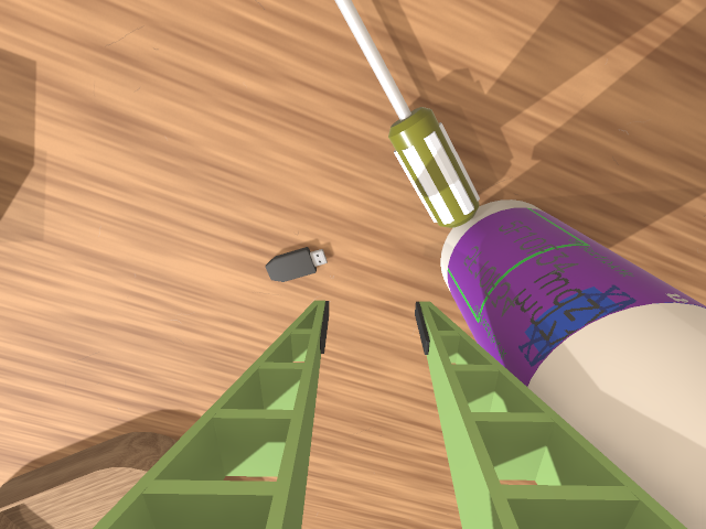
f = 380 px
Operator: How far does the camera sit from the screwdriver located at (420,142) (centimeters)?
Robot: 15.7 centimeters or so.
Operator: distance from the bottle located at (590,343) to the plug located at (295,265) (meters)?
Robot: The distance is about 0.137 meters.
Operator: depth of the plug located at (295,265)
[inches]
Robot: It's 7.7 inches away.
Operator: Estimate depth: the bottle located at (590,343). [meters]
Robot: Estimated at 0.093 meters.
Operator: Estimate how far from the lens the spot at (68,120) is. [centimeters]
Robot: Maybe 17.1 centimeters.
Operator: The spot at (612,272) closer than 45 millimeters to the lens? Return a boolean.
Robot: false
